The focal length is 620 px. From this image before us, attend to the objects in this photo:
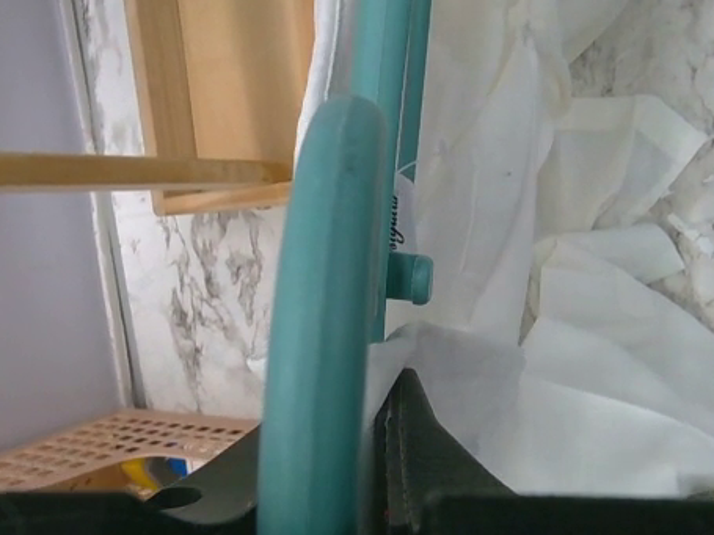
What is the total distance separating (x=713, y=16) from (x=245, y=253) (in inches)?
15.85

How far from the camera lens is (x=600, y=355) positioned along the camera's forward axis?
36.2 cm

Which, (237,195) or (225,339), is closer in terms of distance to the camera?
(237,195)

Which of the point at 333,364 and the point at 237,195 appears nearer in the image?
the point at 333,364

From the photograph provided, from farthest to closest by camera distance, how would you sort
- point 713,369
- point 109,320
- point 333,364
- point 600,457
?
point 109,320
point 713,369
point 600,457
point 333,364

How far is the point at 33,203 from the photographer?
0.636 meters

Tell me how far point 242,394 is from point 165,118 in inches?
10.34

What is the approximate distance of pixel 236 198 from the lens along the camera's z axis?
1.640 feet

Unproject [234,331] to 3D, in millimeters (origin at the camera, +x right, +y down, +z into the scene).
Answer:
(-117, 62, 593)

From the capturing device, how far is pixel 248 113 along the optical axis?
0.543m

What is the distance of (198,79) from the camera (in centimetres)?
56.8

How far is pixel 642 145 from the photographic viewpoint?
390 millimetres

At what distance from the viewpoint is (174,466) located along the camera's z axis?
62.8 centimetres

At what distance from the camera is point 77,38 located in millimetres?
655

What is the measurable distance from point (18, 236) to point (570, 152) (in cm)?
52.0

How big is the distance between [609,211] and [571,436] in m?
0.178

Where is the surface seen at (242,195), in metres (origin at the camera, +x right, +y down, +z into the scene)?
(-0.090, -0.056, 0.494)

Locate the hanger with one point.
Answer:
(317,394)
